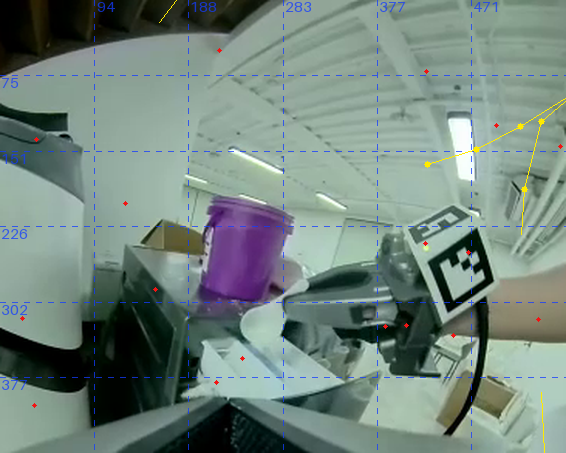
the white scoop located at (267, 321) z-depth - 236 millimeters
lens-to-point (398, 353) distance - 208 millimeters
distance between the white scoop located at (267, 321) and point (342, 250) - 6815 millimeters
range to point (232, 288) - 385 millimeters
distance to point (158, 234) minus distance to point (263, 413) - 981 millimeters
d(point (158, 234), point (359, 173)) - 4085 millimeters
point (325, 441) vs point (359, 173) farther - Point (359, 173)
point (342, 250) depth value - 6809 millimeters
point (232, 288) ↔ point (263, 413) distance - 321 millimeters
